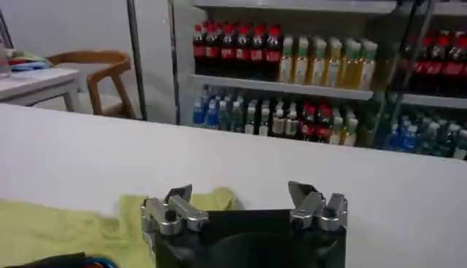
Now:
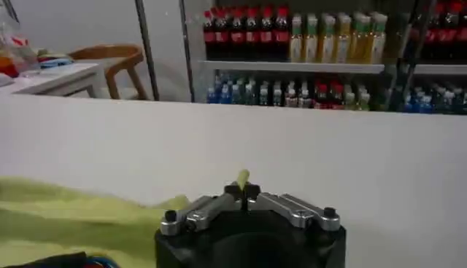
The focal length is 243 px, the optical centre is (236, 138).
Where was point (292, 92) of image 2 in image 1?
[280, 112]
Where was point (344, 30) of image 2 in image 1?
[335, 55]
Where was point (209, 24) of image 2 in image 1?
[199, 38]
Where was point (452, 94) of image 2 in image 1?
[438, 125]
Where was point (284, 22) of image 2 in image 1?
[275, 42]
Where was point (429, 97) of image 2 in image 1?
[415, 127]
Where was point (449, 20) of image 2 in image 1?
[435, 54]
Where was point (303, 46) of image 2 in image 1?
[293, 67]
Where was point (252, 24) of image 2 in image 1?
[243, 41]
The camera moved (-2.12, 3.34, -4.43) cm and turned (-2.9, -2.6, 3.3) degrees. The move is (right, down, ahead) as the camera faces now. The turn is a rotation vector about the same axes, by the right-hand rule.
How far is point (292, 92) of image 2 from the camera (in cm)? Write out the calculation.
In image 1: (280, 112)
Lens distortion: small
Corrected for the turn = (280, 112) rotated by (2.9, 2.6, -3.3) degrees = (290, 96)
Parallax in y = 96 − 92 = 4 px, too small to triangulate
Estimated depth ≈ 124.8 cm
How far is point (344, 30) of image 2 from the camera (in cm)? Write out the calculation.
In image 1: (335, 55)
Lens distortion: small
Corrected for the turn = (335, 55) rotated by (2.9, 2.6, -3.3) degrees = (345, 33)
Parallax in y = 33 − 30 = 3 px, too small to triangulate
Estimated depth ≈ 107.5 cm
